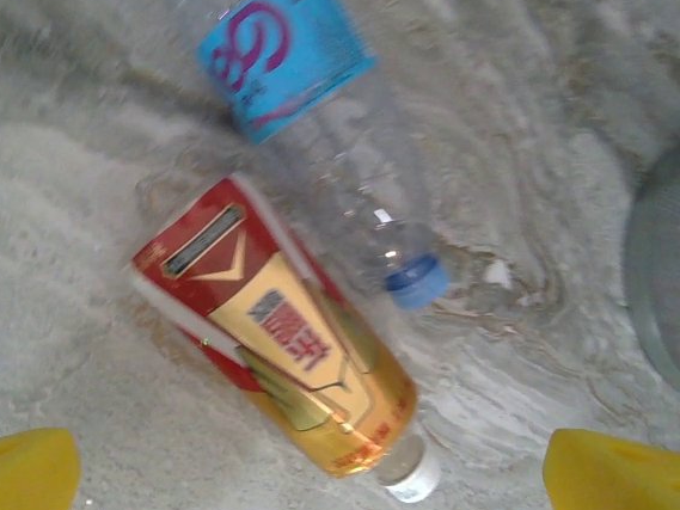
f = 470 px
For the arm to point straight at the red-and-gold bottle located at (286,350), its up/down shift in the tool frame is 1.4 inches down.
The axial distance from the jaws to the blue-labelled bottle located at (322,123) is 5.6 inches.
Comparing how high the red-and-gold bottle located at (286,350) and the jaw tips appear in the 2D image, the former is higher.
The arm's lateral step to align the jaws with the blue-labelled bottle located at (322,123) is 0.2 inches right.
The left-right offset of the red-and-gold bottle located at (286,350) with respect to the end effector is 0.4 inches left.
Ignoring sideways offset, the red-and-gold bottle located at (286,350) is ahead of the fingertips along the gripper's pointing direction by 3.6 inches.
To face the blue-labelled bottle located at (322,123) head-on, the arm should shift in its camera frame up.
